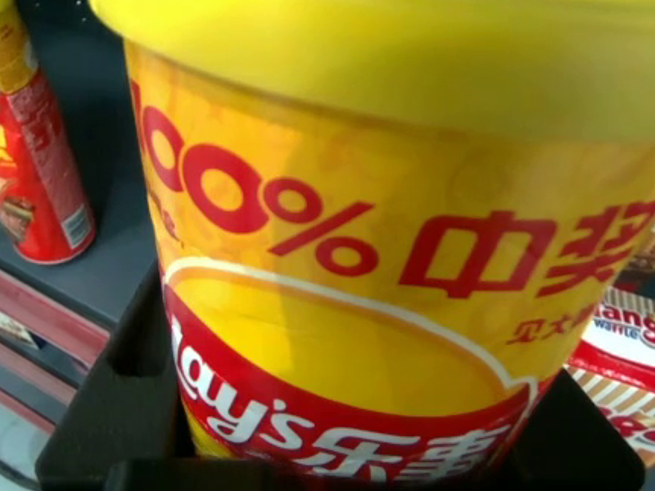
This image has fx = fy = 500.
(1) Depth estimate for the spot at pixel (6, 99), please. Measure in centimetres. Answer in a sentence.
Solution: As far as I can tell, the spot at pixel (6, 99) is 26.8 centimetres from the camera.
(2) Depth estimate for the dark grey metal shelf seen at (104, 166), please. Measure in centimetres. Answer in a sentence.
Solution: As far as I can tell, the dark grey metal shelf seen at (104, 166) is 47.5 centimetres from the camera.
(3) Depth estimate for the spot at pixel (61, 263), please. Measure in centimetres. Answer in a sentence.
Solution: As far as I can tell, the spot at pixel (61, 263) is 39.6 centimetres from the camera.
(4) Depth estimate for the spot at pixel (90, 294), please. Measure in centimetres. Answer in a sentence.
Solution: As far as I can tell, the spot at pixel (90, 294) is 38.1 centimetres from the camera.
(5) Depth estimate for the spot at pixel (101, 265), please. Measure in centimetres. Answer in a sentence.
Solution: As far as I can tell, the spot at pixel (101, 265) is 39.9 centimetres from the camera.
